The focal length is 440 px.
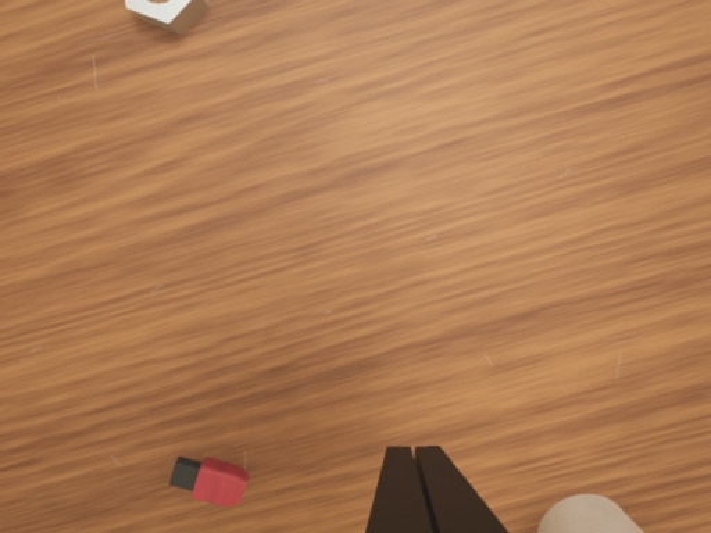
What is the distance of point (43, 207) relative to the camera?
0.593 ft

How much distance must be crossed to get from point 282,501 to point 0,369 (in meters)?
0.14

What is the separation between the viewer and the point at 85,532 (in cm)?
21.5

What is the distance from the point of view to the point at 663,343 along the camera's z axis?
20.1cm

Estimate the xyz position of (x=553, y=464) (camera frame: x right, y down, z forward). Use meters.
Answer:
(0.096, 0.096, 0.213)

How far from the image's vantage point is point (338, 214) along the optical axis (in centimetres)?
18.4

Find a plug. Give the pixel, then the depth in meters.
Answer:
(210,480), 0.200 meters

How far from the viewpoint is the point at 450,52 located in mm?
172

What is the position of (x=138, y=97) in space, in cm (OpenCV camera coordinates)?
(-8.6, -6.7, 17.3)

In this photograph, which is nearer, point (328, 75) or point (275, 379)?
point (328, 75)

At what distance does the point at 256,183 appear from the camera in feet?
0.59

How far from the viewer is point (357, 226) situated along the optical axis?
18.6cm

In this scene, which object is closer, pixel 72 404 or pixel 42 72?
pixel 42 72

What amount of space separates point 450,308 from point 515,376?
0.05 meters

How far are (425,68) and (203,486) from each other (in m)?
0.21

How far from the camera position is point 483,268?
0.626 ft

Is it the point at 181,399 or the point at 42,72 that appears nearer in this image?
the point at 42,72

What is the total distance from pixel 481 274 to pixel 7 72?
0.21 m
